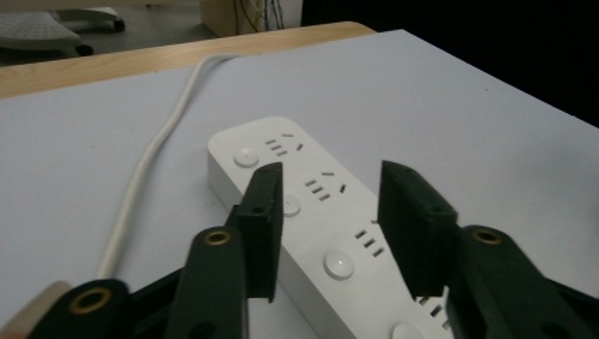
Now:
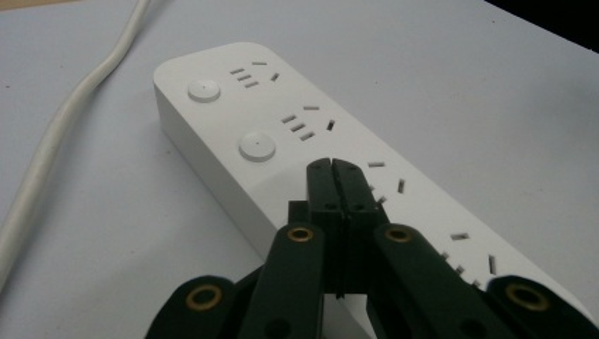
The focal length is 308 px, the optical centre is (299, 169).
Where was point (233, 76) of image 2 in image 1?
[268, 146]
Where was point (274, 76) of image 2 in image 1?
[299, 146]
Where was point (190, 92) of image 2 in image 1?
[235, 159]
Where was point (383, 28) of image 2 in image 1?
[389, 97]
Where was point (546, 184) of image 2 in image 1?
[526, 239]
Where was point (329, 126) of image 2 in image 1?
[341, 189]
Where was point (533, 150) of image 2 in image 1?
[516, 209]
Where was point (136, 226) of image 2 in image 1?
hidden
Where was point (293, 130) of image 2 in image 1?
[313, 192]
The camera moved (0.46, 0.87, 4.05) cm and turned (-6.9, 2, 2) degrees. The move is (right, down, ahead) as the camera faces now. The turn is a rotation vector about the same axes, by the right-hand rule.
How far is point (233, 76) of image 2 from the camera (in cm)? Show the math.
In image 1: (268, 146)
Lens distortion: small
With the camera's turn undone = (268, 146) rotated by (6.9, -2, -2) degrees = (255, 109)
Shift in y = 109 - 76 = 33 px
Pixels from centre = 109 - 169 = -60 px
Depth = (focal length × move down - pixels from centre × move ahead) / shift = (308 × 0.87 - (-60) × 4.05) / 33 = (267.96 - (-243)) / 33 = 510.96 / 33 = 15.5 cm
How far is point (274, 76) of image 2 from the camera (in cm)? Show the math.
In image 1: (299, 146)
Lens distortion: small
With the camera's turn undone = (299, 146) rotated by (6.9, -2, -2) degrees = (287, 108)
Shift in y = 108 - 76 = 32 px
Pixels from centre = 108 - 169 = -61 px
Depth = (focal length × move down - pixels from centre × move ahead) / shift = (308 × 0.87 - (-61) × 4.05) / 32 = (267.96 - (-247.05)) / 32 = 515.01 / 32 = 16.1 cm
